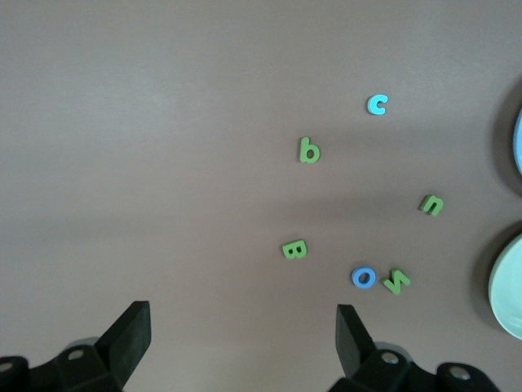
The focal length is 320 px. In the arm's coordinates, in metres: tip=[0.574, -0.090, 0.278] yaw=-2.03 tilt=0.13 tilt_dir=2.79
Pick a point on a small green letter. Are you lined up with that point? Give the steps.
Small green letter: at (294, 249)
Going straight down, the gripper lands at: (253, 201)
Offset right in the picture ≈ 0.057 m
Offset up in the picture ≈ -0.069 m
Picture right, in the arm's axes = (cos(yaw), sin(yaw)) = (cos(-2.03), sin(-2.03)) = (-0.443, -0.896)
Picture up, in the arm's axes = (-sin(yaw), cos(yaw)) = (0.896, -0.443)
Move = offset right × picture right + offset up × picture up = 0.057 × (-0.443, -0.896) + (-0.069) × (0.896, -0.443) = (-0.087, -0.021) m
Target = tip + move = (0.574, -0.090) + (-0.087, -0.021) = (0.487, -0.111) m
Length of the move = √((-0.087)² + (-0.021)²) = 0.089 m
Lined up (within 0.02 m)? 0.089 ≥ 0.02, so no
